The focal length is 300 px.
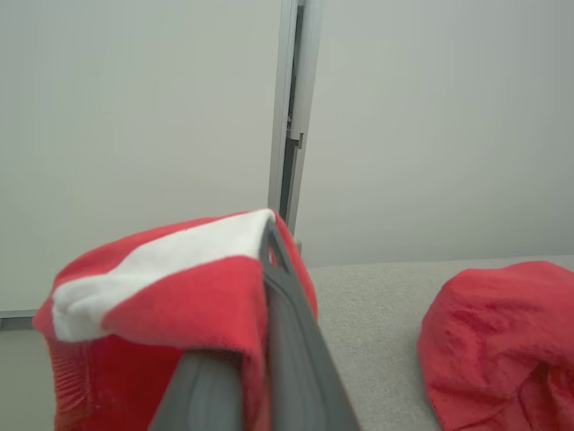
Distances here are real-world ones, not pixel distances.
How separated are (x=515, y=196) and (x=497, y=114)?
271 millimetres

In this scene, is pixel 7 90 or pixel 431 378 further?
pixel 7 90

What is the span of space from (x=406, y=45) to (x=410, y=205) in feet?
1.232

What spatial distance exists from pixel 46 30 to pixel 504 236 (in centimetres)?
123.1

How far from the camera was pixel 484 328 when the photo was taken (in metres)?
0.225

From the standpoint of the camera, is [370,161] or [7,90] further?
[370,161]

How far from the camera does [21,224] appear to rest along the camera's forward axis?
0.552 m

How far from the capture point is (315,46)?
565 millimetres

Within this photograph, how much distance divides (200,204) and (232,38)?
1.102ft

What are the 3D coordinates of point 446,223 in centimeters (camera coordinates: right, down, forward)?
(44.3, 2.2, 84.7)

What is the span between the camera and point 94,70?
0.481 meters

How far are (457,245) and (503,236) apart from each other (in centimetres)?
16.4

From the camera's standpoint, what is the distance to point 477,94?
0.694 metres

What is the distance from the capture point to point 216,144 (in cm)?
59.5

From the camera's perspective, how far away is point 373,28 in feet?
1.891

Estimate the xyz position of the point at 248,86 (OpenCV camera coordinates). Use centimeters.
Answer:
(-7.6, -25.3, 56.4)

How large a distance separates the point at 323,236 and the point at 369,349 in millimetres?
470

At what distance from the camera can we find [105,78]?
1.610 feet

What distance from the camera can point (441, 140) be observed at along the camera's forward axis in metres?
0.726

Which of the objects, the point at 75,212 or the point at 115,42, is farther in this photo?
the point at 75,212

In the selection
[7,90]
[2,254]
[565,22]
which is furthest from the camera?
[565,22]

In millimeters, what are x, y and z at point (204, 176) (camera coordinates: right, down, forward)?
(-177, -85, 616)

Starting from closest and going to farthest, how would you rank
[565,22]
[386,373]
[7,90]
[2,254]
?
[386,373] < [7,90] < [2,254] < [565,22]
